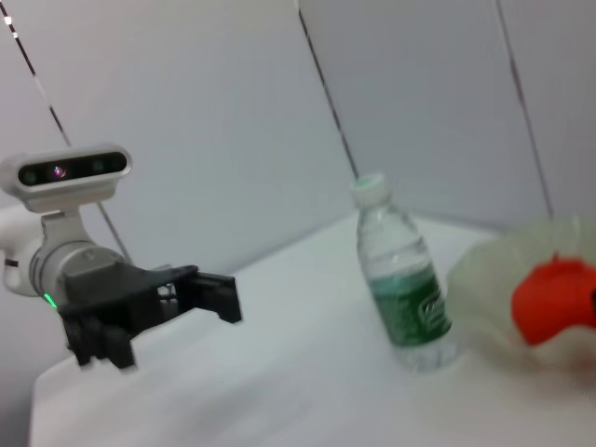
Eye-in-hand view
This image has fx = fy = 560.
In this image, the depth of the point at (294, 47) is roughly 904 millimeters.
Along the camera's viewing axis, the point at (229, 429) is 526 millimeters out.
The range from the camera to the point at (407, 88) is 749 millimeters.
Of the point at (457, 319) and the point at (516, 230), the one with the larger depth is the point at (516, 230).
